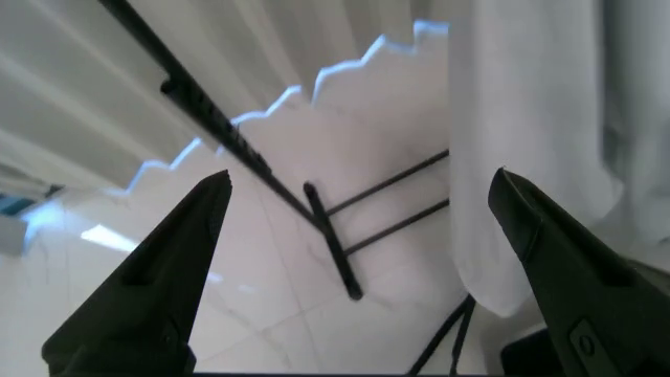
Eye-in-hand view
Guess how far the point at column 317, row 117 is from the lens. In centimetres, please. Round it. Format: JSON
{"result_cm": 125}
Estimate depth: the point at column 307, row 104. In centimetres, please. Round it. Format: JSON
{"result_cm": 129}
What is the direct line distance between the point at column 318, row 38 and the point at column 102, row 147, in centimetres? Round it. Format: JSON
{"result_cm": 85}
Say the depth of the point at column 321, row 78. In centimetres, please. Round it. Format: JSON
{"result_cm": 131}
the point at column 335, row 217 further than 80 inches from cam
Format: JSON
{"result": false}
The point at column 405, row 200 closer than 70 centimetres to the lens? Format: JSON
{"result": false}
